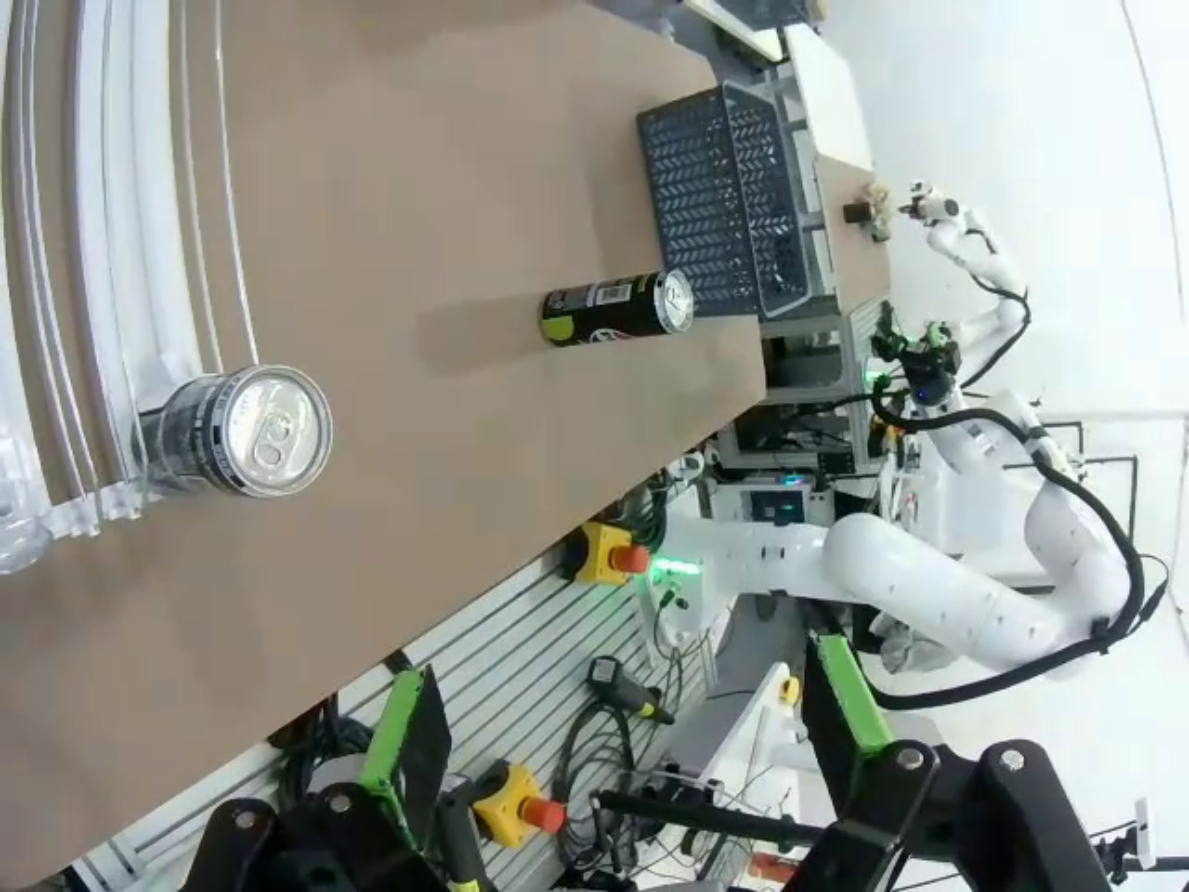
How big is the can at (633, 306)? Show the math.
Physical span ≈ 14.5 cm
Opposite edges: (541, 317), (693, 299)
Span in the image = √((693 - 541)² + (317 - 299)²) = 153 px
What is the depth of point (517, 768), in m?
0.745
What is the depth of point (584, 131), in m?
0.697
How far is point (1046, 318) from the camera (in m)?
3.348
